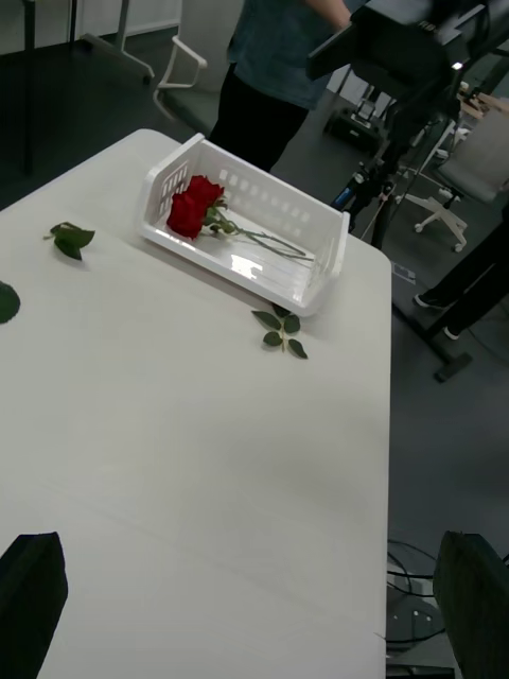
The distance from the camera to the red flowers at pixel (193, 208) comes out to 75.4 cm.
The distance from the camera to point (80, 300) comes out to 61.4 cm.
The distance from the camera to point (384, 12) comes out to 36.1 cm.
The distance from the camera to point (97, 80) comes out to 280.0 cm.
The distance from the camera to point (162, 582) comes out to 42.1 cm.
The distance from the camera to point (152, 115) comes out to 277.0 cm.
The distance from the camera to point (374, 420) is 69.2 cm.
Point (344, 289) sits 92.0 cm from the camera.
